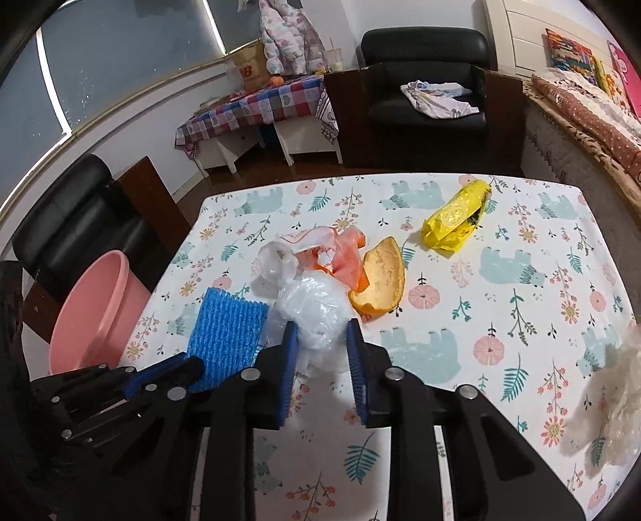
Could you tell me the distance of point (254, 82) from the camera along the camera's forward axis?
1321 millimetres

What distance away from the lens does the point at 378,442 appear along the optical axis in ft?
0.364

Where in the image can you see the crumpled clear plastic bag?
(315,313)

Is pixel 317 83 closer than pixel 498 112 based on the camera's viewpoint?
No

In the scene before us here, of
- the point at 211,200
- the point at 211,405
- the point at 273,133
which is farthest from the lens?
the point at 273,133

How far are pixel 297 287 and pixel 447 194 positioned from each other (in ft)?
0.618

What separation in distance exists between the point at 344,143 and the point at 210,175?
1286mm

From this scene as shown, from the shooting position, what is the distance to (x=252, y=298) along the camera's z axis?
206mm

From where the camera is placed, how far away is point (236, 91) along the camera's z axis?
146.4cm

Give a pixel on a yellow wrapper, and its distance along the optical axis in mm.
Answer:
(457, 217), 180 mm

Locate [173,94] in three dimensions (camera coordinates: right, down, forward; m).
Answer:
(-1.160, -1.327, 1.321)

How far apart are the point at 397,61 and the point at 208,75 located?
1.584 metres

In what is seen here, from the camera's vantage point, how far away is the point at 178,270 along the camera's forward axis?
252 millimetres

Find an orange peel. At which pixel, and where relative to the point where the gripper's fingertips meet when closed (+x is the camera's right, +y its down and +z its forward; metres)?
(383, 277), offset (0.041, -0.028, 0.038)

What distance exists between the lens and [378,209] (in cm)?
23.7

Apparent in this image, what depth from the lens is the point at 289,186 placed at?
11.39 inches

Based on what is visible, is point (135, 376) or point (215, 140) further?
point (215, 140)

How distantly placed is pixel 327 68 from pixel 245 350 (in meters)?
1.745

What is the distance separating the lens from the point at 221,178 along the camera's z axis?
174.0 centimetres

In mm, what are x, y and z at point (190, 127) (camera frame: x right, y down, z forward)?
(-977, -1019, 1440)
